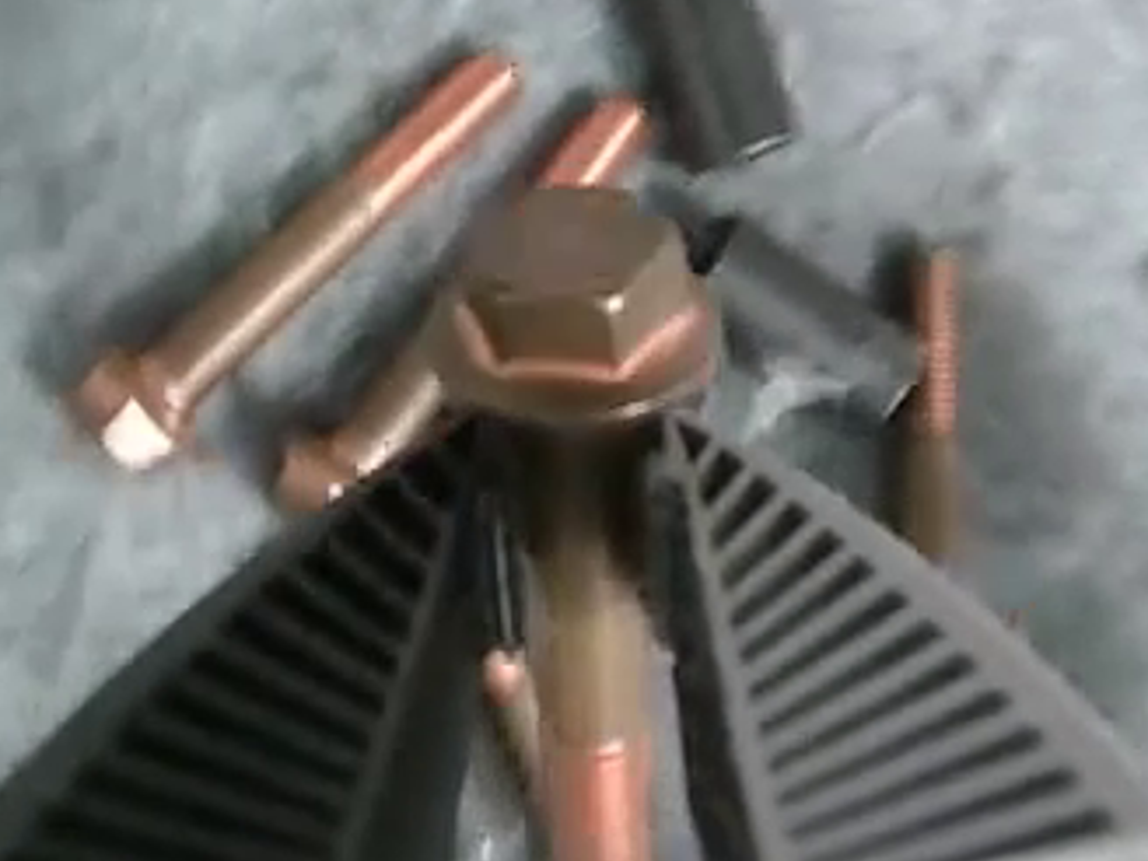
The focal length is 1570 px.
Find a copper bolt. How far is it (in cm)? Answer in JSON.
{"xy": [134, 400], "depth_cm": 19.8}
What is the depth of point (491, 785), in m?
0.215
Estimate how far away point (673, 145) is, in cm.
23.6
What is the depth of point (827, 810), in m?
0.087
